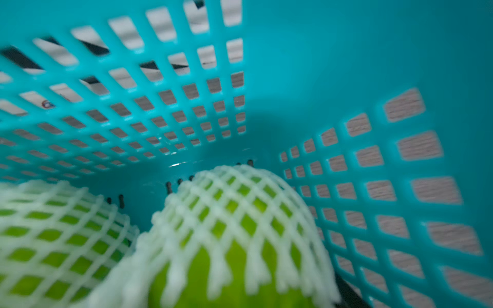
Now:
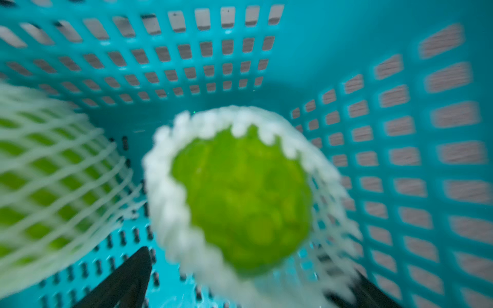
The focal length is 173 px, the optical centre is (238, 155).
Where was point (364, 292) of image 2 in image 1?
on the gripper
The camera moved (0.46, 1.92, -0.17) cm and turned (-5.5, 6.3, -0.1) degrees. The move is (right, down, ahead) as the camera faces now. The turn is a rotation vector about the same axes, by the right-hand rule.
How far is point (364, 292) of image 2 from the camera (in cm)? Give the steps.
Same point in image 1: it moves with the camera, so can't triangulate
Depth ≈ 6.3 cm
